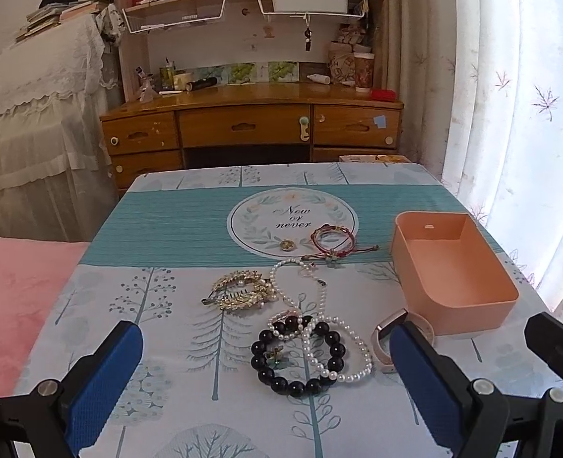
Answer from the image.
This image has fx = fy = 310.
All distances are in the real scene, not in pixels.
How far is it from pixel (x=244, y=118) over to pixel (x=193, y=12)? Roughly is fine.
Measured point to point, pixel (x=244, y=118) and pixel (x=193, y=12) are 0.75 metres apart.

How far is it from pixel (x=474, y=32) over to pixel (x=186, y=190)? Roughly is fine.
Measured point to point, pixel (x=474, y=32) and pixel (x=186, y=190) are 0.79 metres apart.

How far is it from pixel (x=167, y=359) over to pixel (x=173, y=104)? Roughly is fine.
Measured point to point, pixel (x=167, y=359) and pixel (x=173, y=104) are 0.99 metres apart.

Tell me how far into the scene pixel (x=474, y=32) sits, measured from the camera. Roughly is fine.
Pixel (x=474, y=32) appears at a camera distance of 0.53 metres.

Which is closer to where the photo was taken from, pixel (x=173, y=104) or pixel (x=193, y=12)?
Pixel (x=173, y=104) and pixel (x=193, y=12) differ in depth, and the closer of them is pixel (x=173, y=104).

